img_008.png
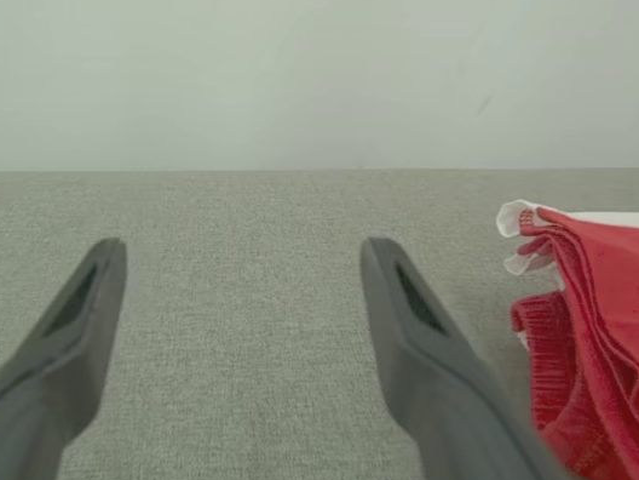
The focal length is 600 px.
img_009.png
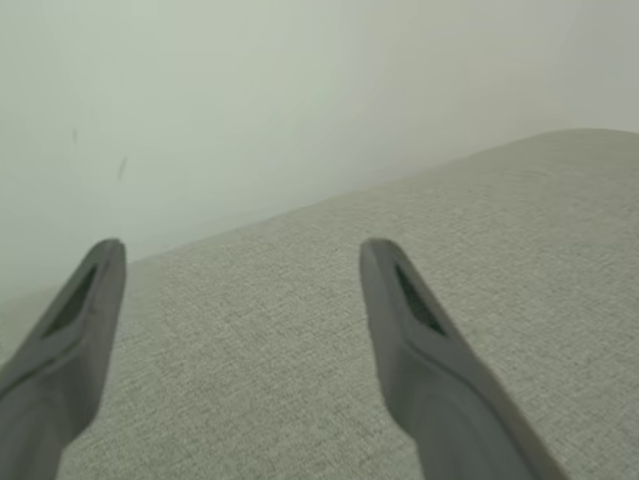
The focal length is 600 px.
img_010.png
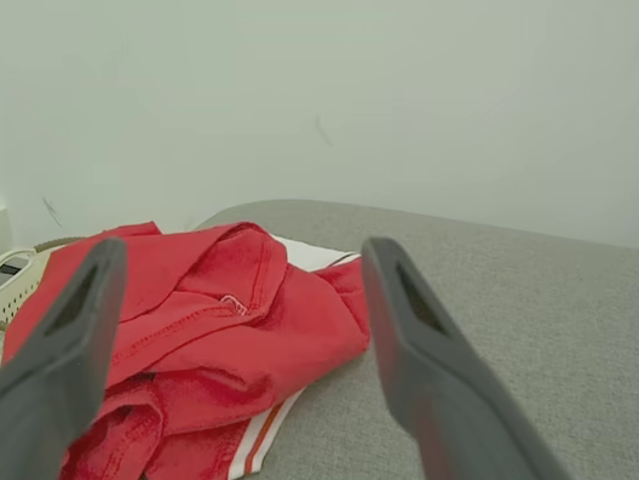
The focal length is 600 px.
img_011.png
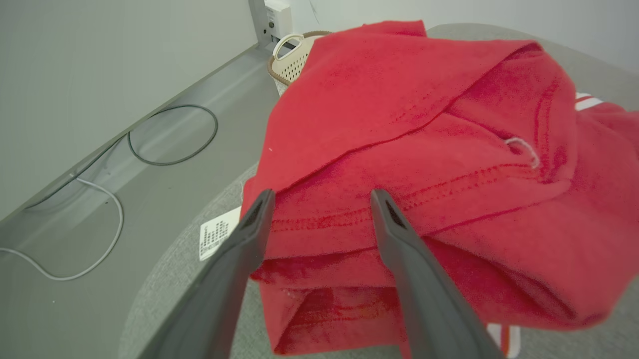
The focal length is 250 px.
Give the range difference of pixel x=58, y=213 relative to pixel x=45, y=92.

4.8in

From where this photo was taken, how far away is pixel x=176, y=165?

24.3in

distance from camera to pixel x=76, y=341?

15.7in

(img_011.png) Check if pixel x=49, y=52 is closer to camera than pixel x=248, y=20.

Yes

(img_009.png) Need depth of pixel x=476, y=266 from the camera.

13.4in

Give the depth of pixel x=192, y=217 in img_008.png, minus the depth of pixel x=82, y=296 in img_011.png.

-4.2in

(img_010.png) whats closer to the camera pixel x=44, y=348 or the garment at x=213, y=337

Pixel x=44, y=348

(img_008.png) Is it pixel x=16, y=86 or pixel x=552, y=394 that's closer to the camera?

Pixel x=552, y=394

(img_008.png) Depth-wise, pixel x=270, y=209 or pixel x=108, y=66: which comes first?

Pixel x=270, y=209

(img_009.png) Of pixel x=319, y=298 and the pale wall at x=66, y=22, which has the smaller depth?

Pixel x=319, y=298

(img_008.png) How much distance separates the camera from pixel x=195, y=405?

8.5in

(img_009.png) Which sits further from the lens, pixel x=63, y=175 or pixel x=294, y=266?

Pixel x=63, y=175

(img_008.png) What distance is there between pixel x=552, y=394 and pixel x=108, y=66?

17.2in

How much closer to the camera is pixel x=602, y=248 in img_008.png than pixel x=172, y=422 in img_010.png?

1.7in

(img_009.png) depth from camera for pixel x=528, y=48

26.2in

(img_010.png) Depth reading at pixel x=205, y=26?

26.3in

